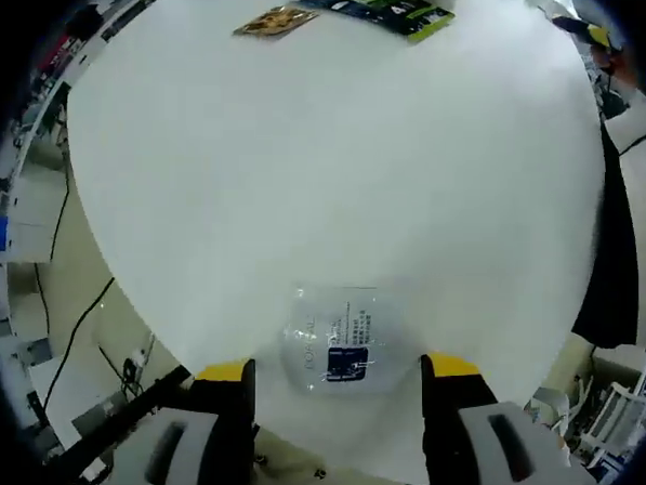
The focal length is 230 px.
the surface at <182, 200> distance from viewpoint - 13.1 centimeters
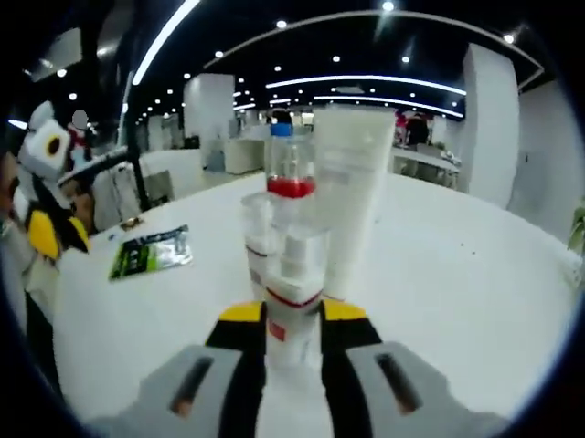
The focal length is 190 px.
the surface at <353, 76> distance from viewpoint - 357.3 centimeters
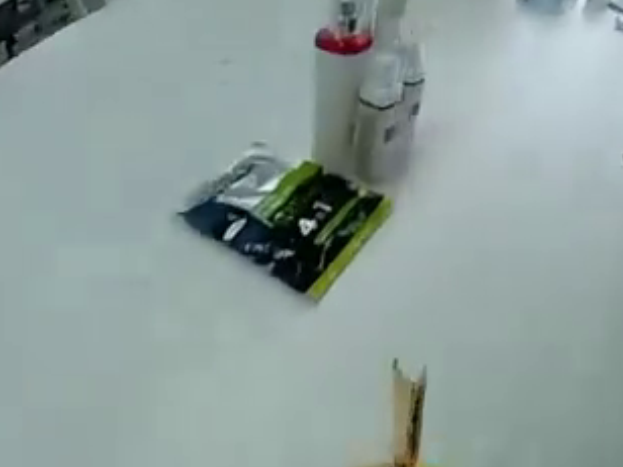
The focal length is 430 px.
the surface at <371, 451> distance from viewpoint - 23.2 centimeters
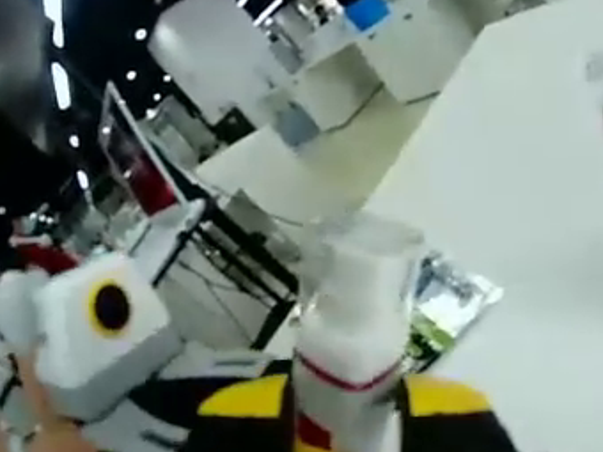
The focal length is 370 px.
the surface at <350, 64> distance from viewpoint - 352.0 centimeters
